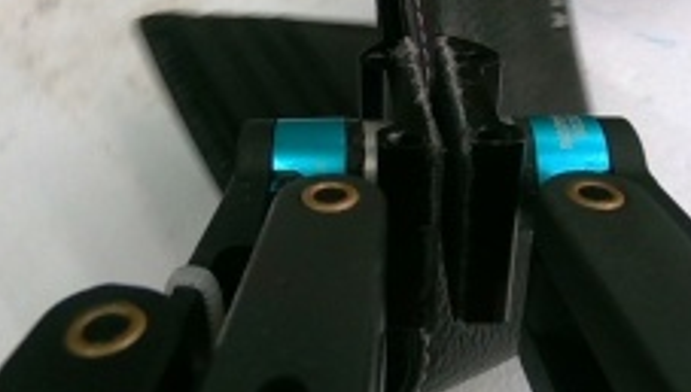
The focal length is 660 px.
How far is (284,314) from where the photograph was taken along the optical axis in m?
0.061

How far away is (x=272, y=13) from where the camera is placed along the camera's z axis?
0.762 ft

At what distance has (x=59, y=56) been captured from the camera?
222 mm

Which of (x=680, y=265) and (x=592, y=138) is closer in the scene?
(x=680, y=265)

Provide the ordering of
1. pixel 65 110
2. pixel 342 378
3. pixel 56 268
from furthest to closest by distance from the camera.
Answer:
pixel 65 110 → pixel 56 268 → pixel 342 378

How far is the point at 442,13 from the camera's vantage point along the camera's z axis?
0.349 feet

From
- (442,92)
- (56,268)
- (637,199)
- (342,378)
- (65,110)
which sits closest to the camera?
(342,378)

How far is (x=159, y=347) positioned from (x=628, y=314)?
0.041 metres

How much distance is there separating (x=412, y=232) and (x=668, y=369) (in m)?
0.044

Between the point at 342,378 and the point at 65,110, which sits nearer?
the point at 342,378

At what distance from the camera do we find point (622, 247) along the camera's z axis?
6.7 centimetres

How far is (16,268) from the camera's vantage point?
0.185 meters

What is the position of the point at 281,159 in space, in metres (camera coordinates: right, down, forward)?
(-0.009, -0.005, 0.092)

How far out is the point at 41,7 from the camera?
0.234m

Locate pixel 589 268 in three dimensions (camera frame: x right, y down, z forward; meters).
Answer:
(0.024, 0.007, 0.065)

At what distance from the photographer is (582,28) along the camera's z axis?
23.0 centimetres

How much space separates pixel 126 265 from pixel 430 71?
0.391 feet

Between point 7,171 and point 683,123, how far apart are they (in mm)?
211

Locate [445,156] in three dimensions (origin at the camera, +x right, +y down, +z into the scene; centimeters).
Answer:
(1.4, -0.6, 9.2)

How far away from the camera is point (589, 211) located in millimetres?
73

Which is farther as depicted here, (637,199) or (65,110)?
(65,110)

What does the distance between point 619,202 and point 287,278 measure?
3.9 centimetres

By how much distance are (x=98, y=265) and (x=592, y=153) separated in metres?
0.141
